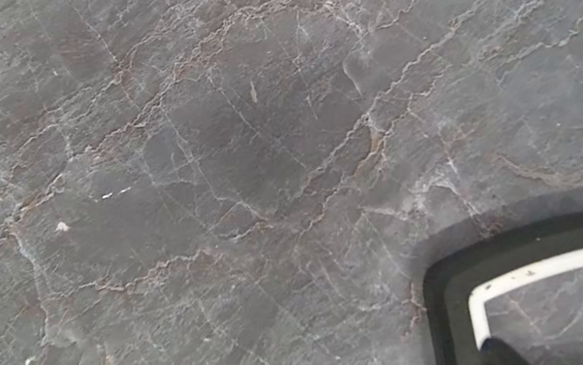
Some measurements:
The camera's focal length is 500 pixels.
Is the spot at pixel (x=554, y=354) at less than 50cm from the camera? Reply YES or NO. YES
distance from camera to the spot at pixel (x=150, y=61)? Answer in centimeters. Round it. Roughly 19cm.
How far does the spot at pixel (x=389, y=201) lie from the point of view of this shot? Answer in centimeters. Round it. Maybe 19cm.
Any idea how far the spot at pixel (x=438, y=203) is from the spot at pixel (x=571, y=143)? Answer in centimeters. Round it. Approximately 5cm.
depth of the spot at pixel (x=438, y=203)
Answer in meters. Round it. Approximately 0.19m.
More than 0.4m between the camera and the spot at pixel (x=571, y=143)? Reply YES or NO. NO
